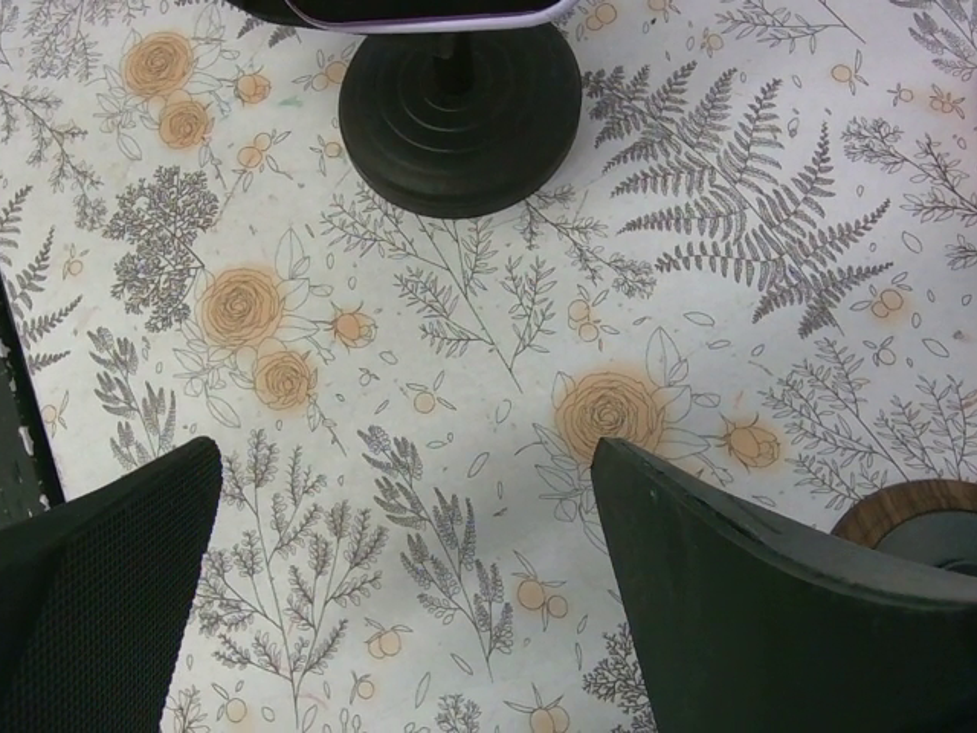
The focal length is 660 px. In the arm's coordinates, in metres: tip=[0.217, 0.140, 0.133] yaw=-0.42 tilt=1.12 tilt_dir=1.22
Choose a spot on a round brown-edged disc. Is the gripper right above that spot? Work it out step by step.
Round brown-edged disc: at (906, 500)
Where the gripper would land: (455, 492)
Gap right in the picture ≈ 0.169 m
Gap up in the picture ≈ -0.007 m
Picture right, in the arm's axes = (cos(yaw), sin(yaw)) = (cos(-0.42), sin(-0.42)) = (0.913, -0.408)
Picture up, in the arm's axes = (-sin(yaw), cos(yaw)) = (0.408, 0.913)
Move = gap right × picture right + gap up × picture up = 0.169 × (0.913, -0.408) + (-0.007) × (0.408, 0.913) = (0.151, -0.075) m
Target = tip + move = (0.217, 0.140) + (0.151, -0.075) = (0.368, 0.065) m
Distance to move = √(0.151² + (-0.075)²) = 0.169 m
Lined up (within 0.02 m)? 0.169 ≥ 0.02, so no
